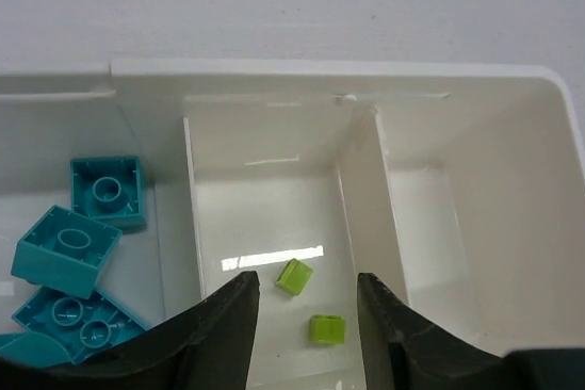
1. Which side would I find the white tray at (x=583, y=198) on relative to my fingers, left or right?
right
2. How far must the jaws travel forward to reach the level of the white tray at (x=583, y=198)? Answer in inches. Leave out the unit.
2.0
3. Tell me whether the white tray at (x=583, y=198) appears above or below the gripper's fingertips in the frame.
above
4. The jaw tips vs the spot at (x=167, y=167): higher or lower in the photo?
lower
